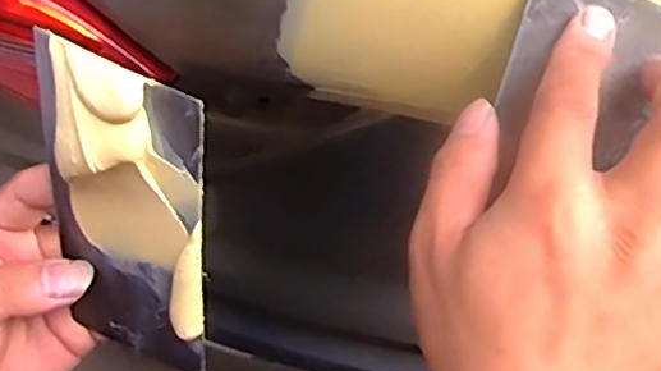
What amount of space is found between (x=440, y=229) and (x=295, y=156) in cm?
19.9

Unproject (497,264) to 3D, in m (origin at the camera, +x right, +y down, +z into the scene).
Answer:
(0.053, 0.025, 0.231)

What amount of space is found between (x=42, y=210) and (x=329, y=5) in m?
0.15

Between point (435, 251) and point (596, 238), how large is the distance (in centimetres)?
5.2

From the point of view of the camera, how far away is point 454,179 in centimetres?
25.8

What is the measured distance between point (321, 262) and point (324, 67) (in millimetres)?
352

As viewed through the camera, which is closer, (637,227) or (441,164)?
(637,227)

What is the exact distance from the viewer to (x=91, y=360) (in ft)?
4.65

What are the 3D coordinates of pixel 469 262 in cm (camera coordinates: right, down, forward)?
(4.5, 2.5, 23.7)

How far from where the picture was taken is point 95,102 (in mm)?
254

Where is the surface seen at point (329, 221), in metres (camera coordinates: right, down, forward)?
(-0.001, 0.031, 0.620)

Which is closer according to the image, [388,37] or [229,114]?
[388,37]

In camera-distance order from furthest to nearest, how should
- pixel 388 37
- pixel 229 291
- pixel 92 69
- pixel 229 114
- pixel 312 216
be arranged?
pixel 229 291 → pixel 312 216 → pixel 229 114 → pixel 388 37 → pixel 92 69

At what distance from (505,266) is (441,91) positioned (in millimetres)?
106

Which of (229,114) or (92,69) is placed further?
(229,114)

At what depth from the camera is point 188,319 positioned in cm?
28.9

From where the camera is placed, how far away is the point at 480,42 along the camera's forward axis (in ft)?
0.96

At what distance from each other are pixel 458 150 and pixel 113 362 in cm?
130.0

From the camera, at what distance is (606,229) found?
0.23 m

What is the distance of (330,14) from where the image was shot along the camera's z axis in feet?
0.98

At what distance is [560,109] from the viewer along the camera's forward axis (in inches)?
9.50

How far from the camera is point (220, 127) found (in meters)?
0.40

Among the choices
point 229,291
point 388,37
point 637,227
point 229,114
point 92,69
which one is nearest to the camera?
point 637,227
